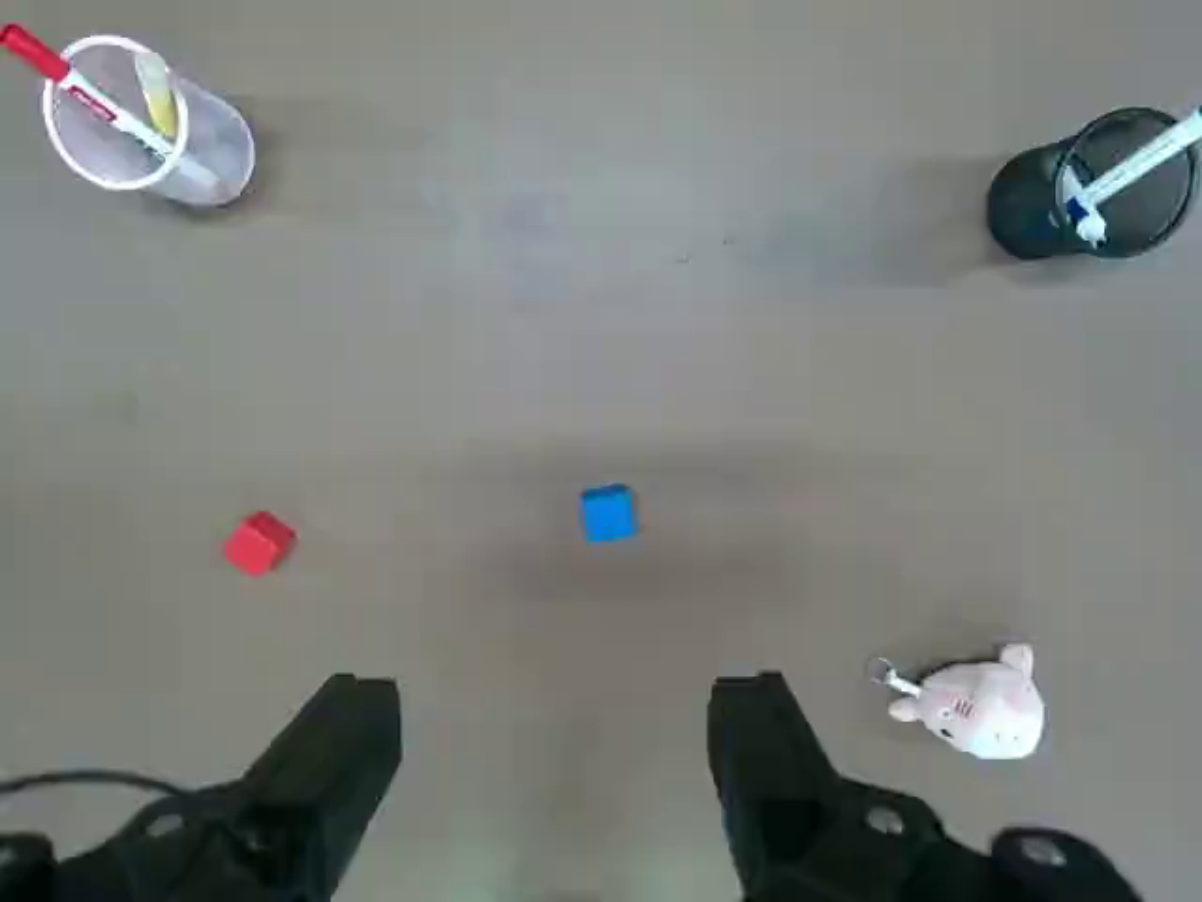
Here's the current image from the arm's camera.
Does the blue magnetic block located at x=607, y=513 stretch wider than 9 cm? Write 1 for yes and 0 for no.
0
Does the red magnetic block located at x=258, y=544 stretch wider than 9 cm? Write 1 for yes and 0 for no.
0
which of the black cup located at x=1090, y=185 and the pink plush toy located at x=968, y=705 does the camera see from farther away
The pink plush toy
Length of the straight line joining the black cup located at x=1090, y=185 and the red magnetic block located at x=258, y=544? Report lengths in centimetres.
64.4 cm
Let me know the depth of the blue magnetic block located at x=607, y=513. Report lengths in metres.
0.566 m
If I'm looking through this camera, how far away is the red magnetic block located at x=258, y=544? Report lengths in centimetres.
56.8 cm
